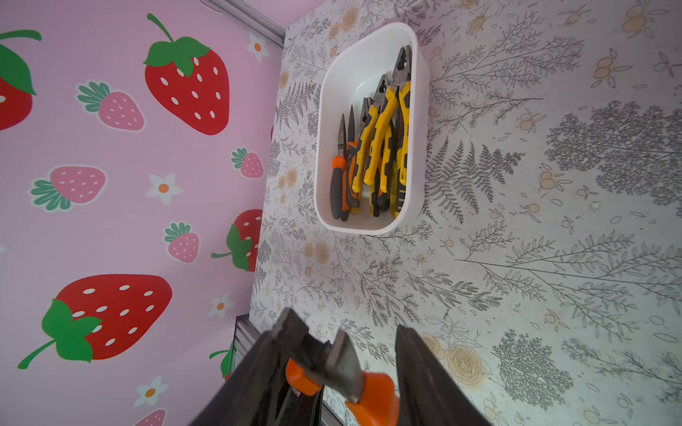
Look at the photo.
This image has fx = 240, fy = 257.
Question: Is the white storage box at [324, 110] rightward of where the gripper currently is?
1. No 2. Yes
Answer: 1

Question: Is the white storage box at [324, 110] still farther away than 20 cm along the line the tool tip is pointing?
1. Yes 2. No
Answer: 1

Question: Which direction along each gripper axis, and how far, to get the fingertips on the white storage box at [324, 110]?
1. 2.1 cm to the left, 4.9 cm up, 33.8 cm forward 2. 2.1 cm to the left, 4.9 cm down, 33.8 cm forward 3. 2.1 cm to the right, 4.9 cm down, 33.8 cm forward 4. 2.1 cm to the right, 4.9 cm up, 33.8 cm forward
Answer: 1

